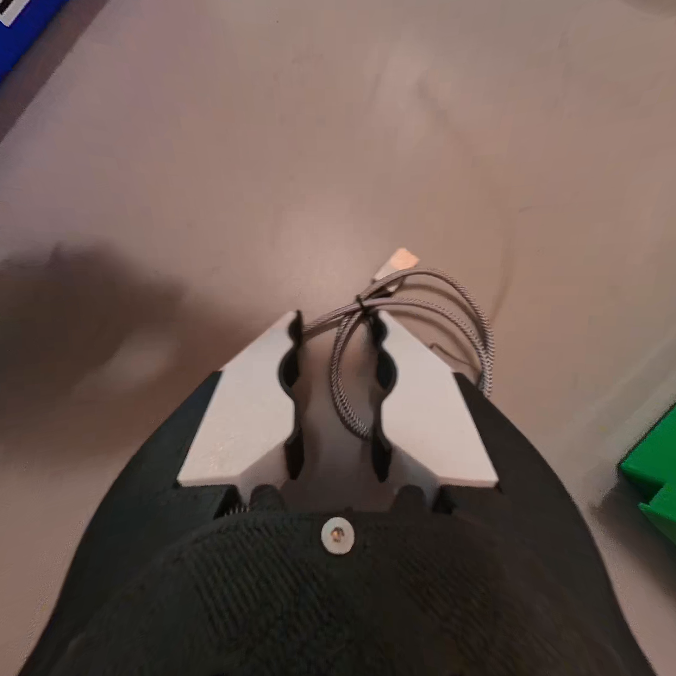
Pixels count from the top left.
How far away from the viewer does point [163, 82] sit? about 17.3 cm
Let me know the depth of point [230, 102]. about 17.2 cm
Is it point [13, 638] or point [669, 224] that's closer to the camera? point [13, 638]
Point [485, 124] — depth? about 17.0 cm
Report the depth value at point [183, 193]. about 16.4 cm
